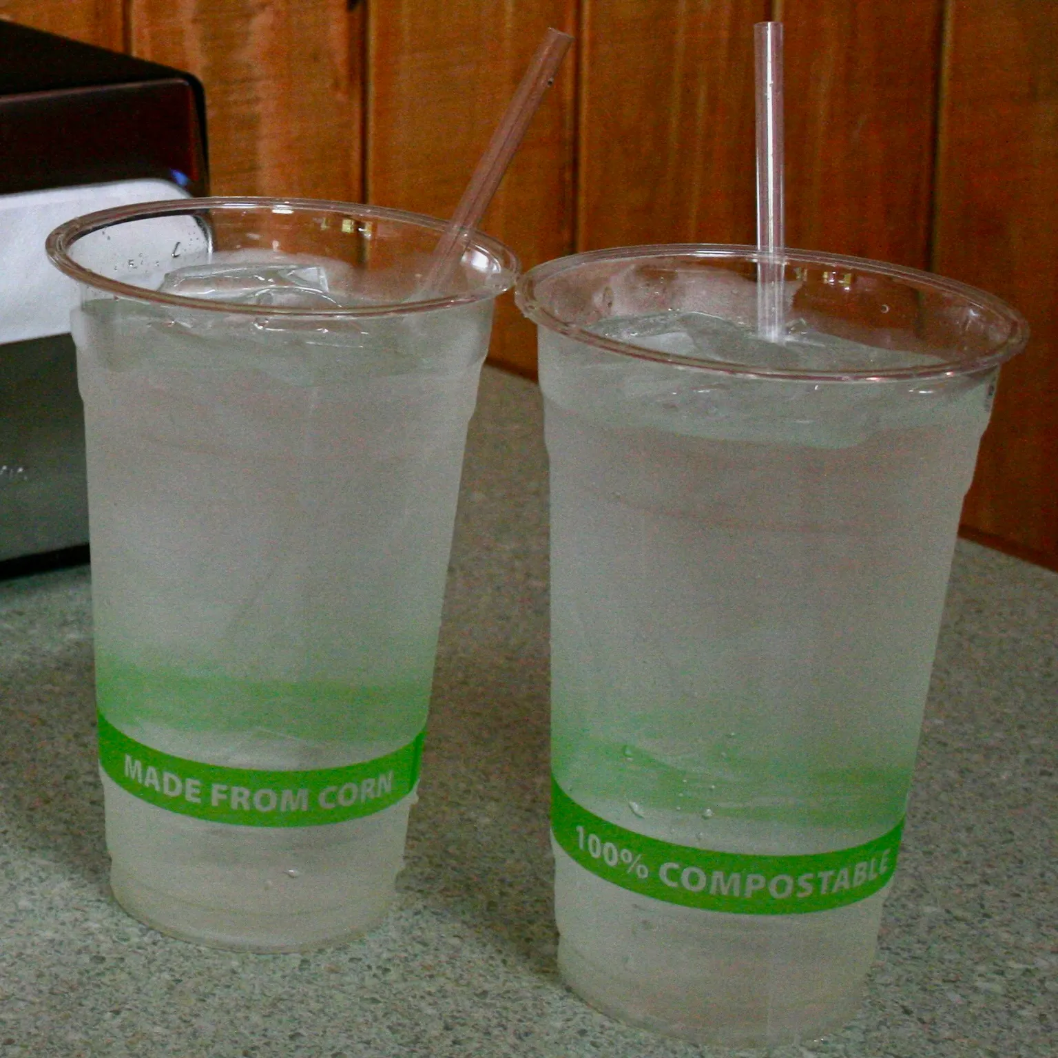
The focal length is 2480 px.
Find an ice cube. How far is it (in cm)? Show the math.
Position in the image: (256, 282)
Edge pixels: (163, 280), (341, 302)
Size in pixels = √((341 - 163)² + (302 - 280)²) = 179 px
True size ≈ 3.8 cm
Depth = focal length × true size / size in pixels = 2480 × 3.8 / 179 = 52.6 cm
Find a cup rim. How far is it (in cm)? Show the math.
Position in the image: (760, 255)
Edge pixels: (514, 289), (1026, 331)
Size in pixels = √((1026 - 514)² + (331 - 289)²) = 514 px
True size ≈ 9.8 cm
Depth = focal length × true size / size in pixels = 2480 × 9.8 / 514 = 47.3 cm
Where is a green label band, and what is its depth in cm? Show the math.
Position in the image: (722, 868)
Edge pixels: (561, 846), (884, 884)
Size in pixels = √((884 - 561)² + (884 - 846)²) = 325 px
True size ≈ 6.3 cm
Depth = focal length × true size / size in pixels = 2480 × 6.3 / 325 = 48.1 cm
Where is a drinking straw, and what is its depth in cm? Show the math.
Position in the image: (769, 178)
Edge pixels: (769, 23), (769, 339)
Size in pixels = 339 - 23 = 316 px
True size ≈ 6.4 cm
Depth = focal length × true size / size in pixels = 2480 × 6.4 / 316 = 50.2 cm
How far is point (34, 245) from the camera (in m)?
0.635
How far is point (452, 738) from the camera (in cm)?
62.3
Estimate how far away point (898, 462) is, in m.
0.454
